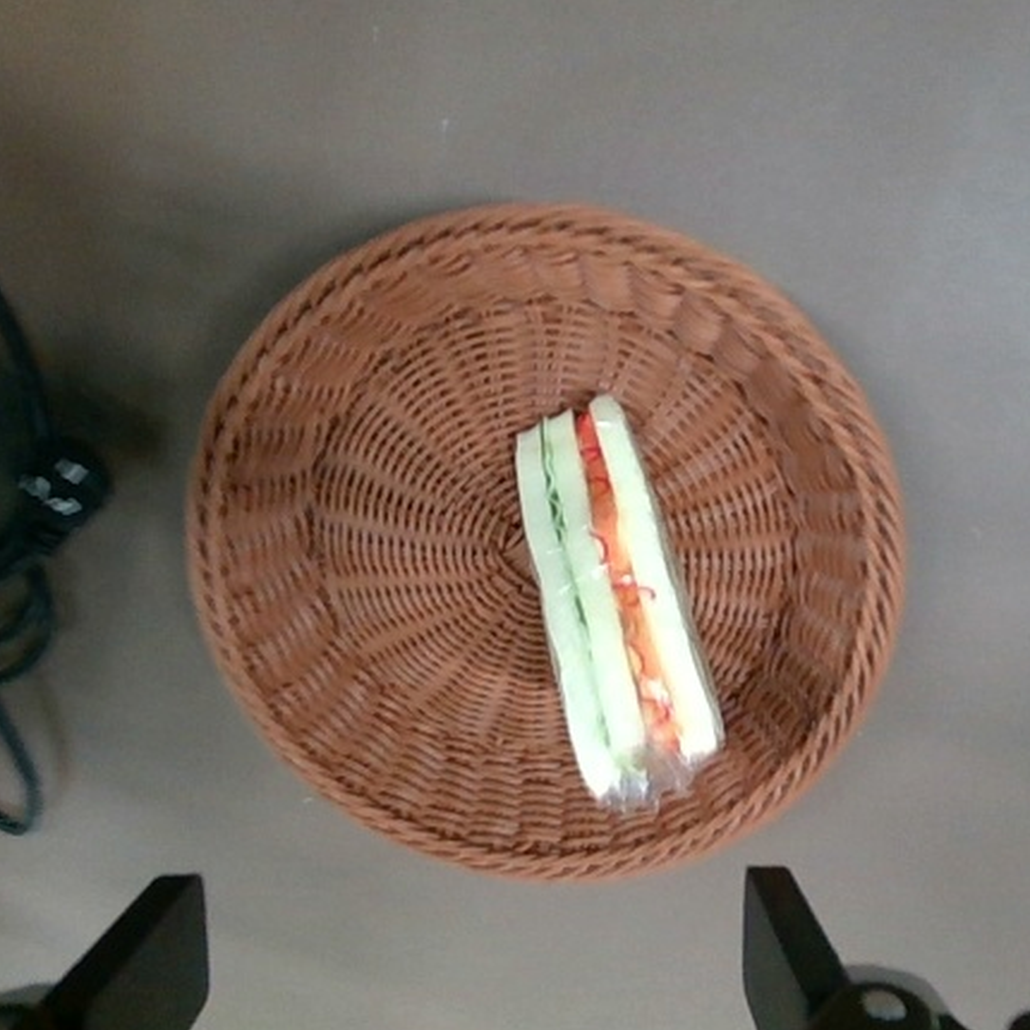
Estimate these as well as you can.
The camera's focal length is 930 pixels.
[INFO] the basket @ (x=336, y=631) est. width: 0.284 meters
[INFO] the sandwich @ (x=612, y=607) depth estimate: 0.328 meters
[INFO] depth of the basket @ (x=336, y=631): 0.430 meters
